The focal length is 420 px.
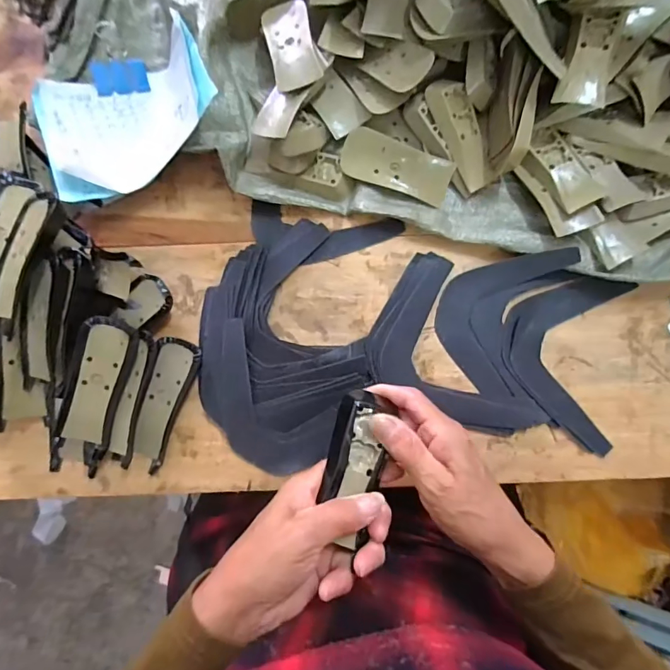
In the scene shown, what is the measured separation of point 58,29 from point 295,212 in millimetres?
306

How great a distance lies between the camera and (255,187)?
41.3 centimetres

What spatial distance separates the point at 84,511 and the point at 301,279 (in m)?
1.02

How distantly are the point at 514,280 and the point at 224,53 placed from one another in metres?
0.37

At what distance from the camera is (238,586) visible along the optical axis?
0.813 feet

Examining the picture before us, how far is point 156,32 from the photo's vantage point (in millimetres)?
457

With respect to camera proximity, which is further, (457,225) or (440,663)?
(457,225)

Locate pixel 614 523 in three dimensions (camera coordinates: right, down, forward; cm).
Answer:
(56.7, 38.3, 86.0)

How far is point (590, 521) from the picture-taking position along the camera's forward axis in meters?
0.86

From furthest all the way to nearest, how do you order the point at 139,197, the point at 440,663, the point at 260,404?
the point at 139,197 > the point at 260,404 > the point at 440,663

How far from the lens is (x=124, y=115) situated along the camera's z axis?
0.43m

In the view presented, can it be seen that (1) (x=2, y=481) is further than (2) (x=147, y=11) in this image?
No

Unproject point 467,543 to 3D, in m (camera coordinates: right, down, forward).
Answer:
(0.086, 0.135, 0.274)

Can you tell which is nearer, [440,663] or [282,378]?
[440,663]

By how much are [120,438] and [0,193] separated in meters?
0.25

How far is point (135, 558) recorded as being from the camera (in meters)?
1.04

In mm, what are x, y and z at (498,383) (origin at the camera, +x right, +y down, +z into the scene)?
(151, 44, 391)

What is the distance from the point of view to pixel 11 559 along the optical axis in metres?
1.05

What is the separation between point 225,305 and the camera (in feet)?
1.30

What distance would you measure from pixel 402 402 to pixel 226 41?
15.92 inches

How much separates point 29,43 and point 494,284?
556 millimetres

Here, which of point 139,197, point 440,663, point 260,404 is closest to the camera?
point 440,663

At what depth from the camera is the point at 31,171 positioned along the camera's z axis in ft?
1.36
